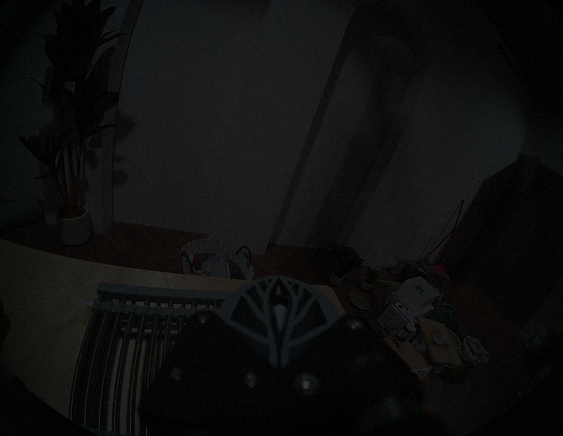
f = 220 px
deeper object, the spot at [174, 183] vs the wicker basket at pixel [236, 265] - the spot at [174, 183]
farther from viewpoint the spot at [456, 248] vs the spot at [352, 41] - the spot at [456, 248]
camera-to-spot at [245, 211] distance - 5.3 feet
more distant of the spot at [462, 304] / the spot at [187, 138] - the spot at [462, 304]
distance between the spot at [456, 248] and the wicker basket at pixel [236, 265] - 11.5 feet
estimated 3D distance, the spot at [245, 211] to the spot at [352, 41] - 4.9 feet
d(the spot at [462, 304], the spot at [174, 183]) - 10.9 feet
